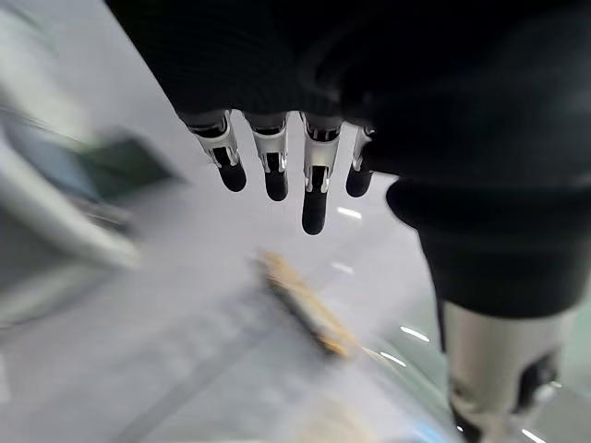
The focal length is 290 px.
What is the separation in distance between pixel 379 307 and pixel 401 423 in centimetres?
24.1

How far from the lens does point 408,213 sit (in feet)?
0.265

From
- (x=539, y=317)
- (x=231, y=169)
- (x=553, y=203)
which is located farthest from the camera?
(x=231, y=169)

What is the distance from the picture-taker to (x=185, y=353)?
0.645 meters

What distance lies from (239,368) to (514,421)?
0.575 metres

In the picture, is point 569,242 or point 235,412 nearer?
point 569,242

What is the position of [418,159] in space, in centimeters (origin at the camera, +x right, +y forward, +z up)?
(2.2, 5.4, 1.5)

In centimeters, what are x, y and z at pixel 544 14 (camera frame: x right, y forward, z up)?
(2.9, 3.3, 2.7)

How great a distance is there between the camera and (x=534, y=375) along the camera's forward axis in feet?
0.410

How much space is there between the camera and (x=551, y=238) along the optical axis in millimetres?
81

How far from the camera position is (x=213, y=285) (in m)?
0.747

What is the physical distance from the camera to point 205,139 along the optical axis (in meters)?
0.096

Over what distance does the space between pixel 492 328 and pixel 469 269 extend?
3.4 centimetres

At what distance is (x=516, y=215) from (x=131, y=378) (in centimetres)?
73.8

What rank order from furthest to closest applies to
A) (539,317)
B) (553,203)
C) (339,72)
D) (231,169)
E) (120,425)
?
(120,425) → (231,169) → (539,317) → (553,203) → (339,72)

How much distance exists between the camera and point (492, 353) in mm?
125

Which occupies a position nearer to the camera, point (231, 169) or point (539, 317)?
point (539, 317)

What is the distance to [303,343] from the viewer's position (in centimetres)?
66.7

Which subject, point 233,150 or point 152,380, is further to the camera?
point 152,380

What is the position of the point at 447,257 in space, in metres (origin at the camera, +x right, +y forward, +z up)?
(0.053, 0.104, -0.006)

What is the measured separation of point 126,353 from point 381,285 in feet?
2.041

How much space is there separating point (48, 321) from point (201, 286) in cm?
35.1

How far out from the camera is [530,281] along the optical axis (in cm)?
9.6
